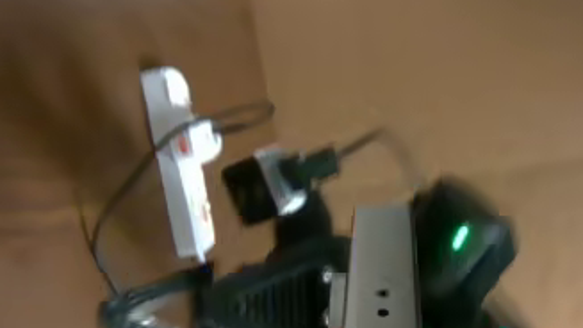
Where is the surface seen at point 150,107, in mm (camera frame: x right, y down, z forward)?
(-147, -59, 661)

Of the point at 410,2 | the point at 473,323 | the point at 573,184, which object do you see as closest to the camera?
the point at 473,323

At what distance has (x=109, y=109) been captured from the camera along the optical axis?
0.596 metres

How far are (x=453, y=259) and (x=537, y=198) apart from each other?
0.692 metres

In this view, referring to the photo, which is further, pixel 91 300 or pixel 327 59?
pixel 327 59

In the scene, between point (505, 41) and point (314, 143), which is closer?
point (505, 41)

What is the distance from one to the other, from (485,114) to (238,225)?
17.93 inches

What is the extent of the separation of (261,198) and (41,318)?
0.226m

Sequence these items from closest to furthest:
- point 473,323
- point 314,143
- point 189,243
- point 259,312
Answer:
point 259,312
point 473,323
point 189,243
point 314,143

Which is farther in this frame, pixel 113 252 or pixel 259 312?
pixel 113 252

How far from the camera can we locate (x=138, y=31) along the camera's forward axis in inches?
26.54

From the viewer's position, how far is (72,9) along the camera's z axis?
1.866 ft

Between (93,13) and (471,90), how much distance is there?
0.615 meters

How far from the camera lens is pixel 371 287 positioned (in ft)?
0.311

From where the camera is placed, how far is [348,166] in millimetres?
1045

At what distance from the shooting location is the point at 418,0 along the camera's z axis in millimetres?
982

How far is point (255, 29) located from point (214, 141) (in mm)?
458

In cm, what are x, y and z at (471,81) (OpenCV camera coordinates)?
(30.8, -14.2, 96.5)

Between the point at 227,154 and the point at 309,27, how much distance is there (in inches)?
12.54

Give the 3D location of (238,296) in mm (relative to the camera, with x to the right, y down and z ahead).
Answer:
(-23, 59, 261)

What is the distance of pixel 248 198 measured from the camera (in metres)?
0.355

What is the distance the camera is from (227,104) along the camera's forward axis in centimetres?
89.1

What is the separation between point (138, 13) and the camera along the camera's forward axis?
68.1cm
